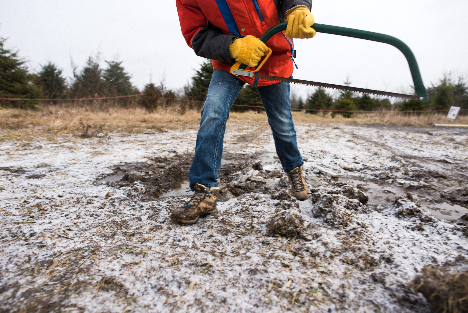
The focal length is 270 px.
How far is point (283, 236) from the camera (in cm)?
109.9
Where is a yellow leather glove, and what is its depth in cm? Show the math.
Pixel: (248, 50)
Endpoints: (229, 48), (267, 51)
Span in the image = √((267 - 229)² + (51 - 48)²) = 38 px
True span ≈ 17.0 cm
Distance = focal length × true span / span in the image = 270 × 17.0 / 38 = 120.8 cm
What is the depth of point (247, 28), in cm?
127.5
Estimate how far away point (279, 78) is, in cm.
139.3
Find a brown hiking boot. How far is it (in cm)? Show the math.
Pixel: (197, 205)
Endpoints: (175, 222), (220, 188)
Span in the image = √((220 - 175)² + (222 - 188)²) = 56 px
True span ≈ 25.4 cm
Distance = focal length × true span / span in the image = 270 × 25.4 / 56 = 122.5 cm
